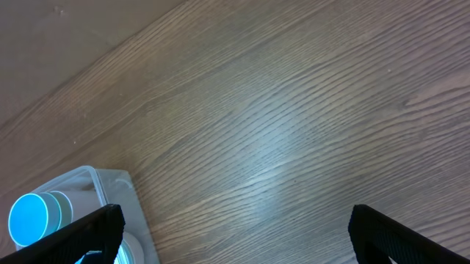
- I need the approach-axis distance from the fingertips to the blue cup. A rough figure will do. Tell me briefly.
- Approx. 8 in.
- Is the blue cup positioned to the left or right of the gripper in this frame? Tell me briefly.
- That's left.
